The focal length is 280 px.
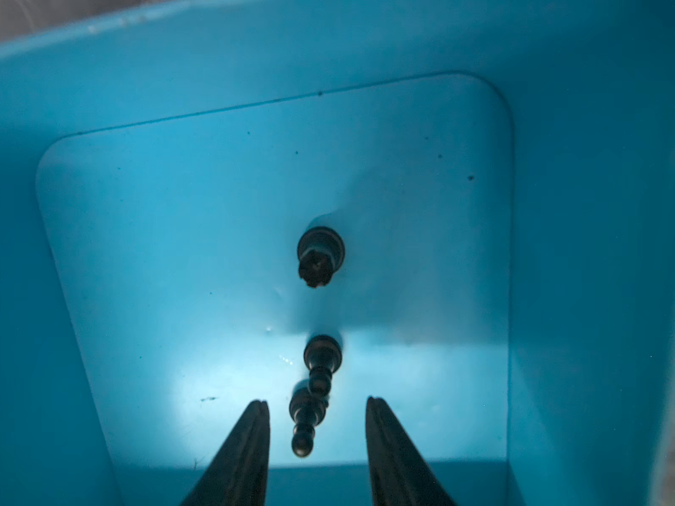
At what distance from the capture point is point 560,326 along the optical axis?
85 millimetres

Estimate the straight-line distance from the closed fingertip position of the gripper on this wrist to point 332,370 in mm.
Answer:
18

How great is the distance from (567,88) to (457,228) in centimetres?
4.7

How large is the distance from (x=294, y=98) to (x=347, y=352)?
93 millimetres

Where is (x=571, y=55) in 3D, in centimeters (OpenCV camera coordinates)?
(5.1, -4.1, 6.6)

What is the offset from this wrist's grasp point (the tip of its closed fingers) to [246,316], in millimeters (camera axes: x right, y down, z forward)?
(-29, -25, 20)

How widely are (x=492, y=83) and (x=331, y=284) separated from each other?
0.275 feet

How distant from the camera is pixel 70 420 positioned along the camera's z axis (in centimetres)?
11.1

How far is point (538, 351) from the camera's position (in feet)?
0.32

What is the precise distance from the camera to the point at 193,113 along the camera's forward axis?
0.10 metres

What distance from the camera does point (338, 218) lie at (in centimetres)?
10.6

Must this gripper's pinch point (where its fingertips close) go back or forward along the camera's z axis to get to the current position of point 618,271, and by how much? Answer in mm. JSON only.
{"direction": "back", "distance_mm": 31}

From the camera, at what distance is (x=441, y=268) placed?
0.361 ft

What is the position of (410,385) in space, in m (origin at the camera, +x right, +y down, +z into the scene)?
(0.029, 0.051, 0.120)

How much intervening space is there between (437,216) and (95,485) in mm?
184

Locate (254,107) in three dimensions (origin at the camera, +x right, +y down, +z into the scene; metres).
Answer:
(-0.030, -0.048, 0.098)

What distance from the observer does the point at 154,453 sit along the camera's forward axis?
0.422 feet

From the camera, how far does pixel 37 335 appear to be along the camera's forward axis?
0.10m

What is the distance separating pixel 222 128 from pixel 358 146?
4.9cm

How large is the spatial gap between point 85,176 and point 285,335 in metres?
0.10

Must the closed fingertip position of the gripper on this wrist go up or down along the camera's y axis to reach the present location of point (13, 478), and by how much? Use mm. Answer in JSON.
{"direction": "down", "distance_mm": 24}

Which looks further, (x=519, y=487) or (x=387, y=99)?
(x=519, y=487)

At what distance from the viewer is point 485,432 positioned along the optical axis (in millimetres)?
124
